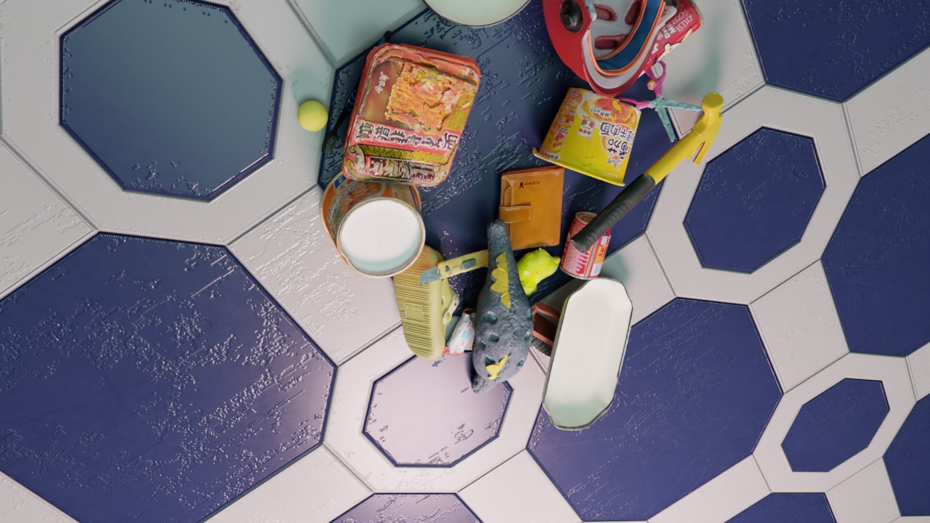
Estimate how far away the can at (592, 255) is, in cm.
107.5
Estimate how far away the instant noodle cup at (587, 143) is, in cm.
95.9
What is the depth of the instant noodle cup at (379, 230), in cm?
94.4
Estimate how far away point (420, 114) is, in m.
0.844
